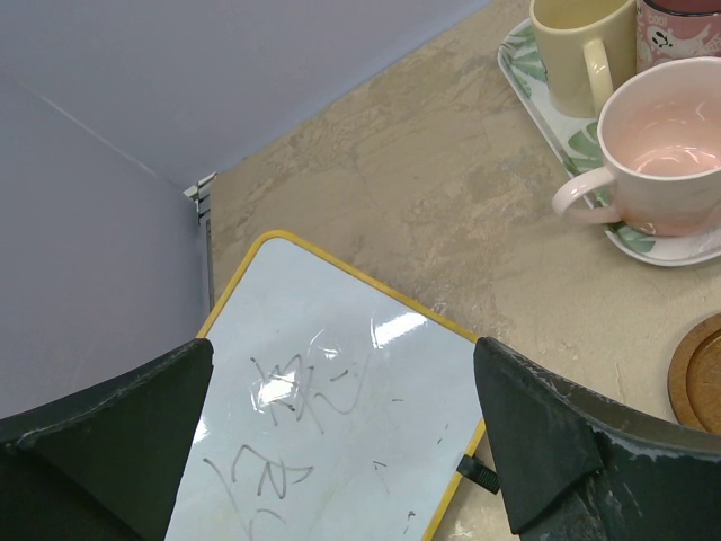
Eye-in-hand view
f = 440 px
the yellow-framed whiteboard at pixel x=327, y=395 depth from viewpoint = 0.309m
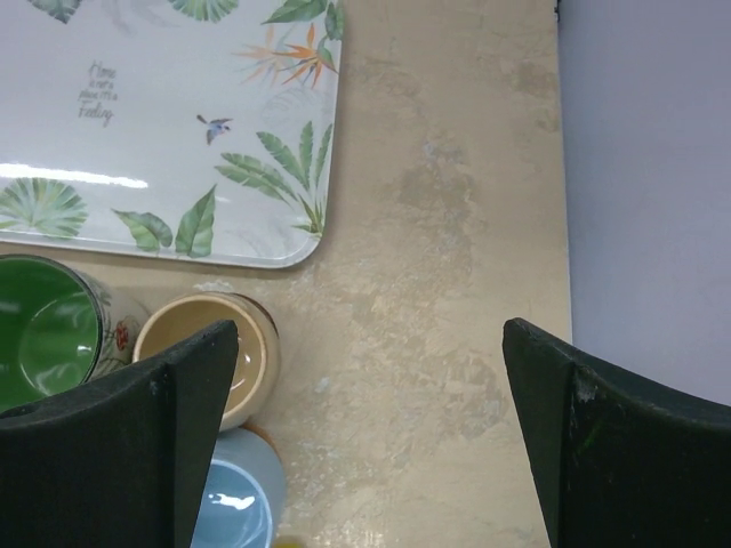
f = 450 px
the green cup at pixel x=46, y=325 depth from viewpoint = 0.352m
